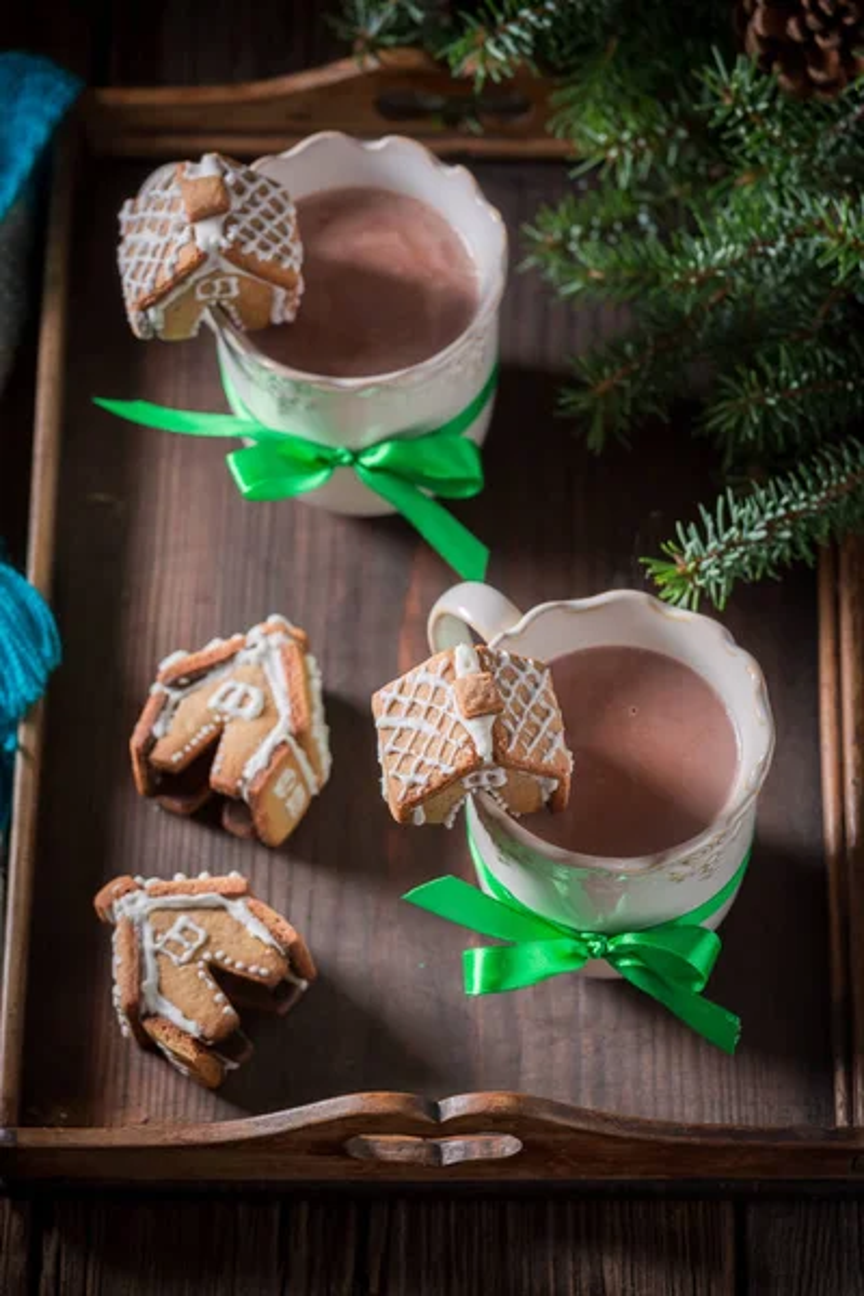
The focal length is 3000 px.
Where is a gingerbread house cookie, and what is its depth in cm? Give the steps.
Position in the image: (238, 731)
Edges: (193, 813), (284, 618)
Apparent size = √((284 - 193)² + (813 - 618)²) = 215 px
True size ≈ 7.5 cm
Distance from the camera = focal length × true size / apparent size = 3000 × 7.5 / 215 = 104.7 cm
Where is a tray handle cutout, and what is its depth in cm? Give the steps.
Position in the image: (433, 1150)
Edges: (346, 1150), (521, 1148)
Apparent size = √((521 - 346)² + (1150 - 1148)²) = 175 px
True size ≈ 5.8 cm
Distance from the camera = focal length × true size / apparent size = 3000 × 5.8 / 175 = 99.4 cm
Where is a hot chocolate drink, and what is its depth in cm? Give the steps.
Position in the image: (374, 286)
Edges: (290, 366), (443, 219)
Apparent size = √((443 - 290)² + (366 - 219)²) = 212 px
True size ≈ 7.5 cm
Distance from the camera = focal length × true size / apparent size = 3000 × 7.5 / 212 = 106.1 cm
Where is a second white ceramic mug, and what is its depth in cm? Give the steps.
Position in the image: (644, 873)
Edges: (584, 601), (653, 925)
Apparent size = √((653 - 584)² + (925 - 601)²) = 331 px
True size ≈ 10.8 cm
Distance from the camera = focal length × true size / apparent size = 3000 × 10.8 / 331 = 97.9 cm
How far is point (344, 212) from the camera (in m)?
1.07
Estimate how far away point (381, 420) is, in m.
1.04
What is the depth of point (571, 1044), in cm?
101.9
